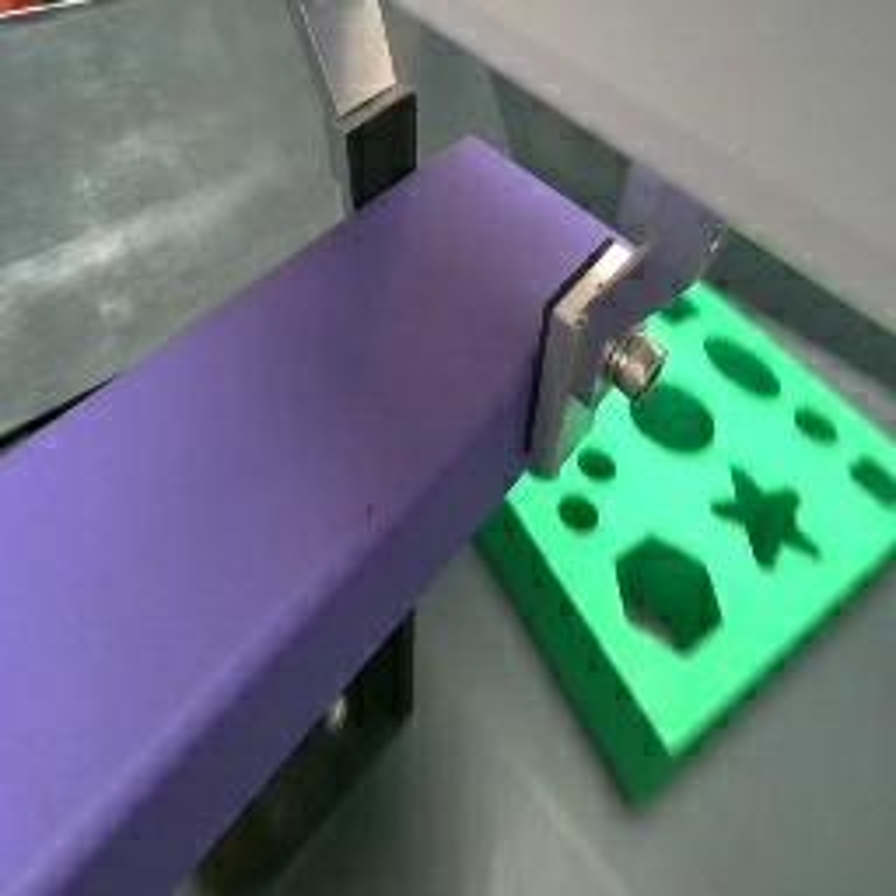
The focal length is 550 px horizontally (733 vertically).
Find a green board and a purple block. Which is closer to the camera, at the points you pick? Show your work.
Green board: pixel (701, 530), depth ≈ 28.7 cm
Purple block: pixel (211, 547), depth ≈ 9.7 cm
Depths: 9.7 < 28.7
Closer to the camera: purple block
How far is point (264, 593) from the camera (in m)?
0.09
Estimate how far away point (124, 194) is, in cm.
41.2
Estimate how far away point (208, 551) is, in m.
0.10
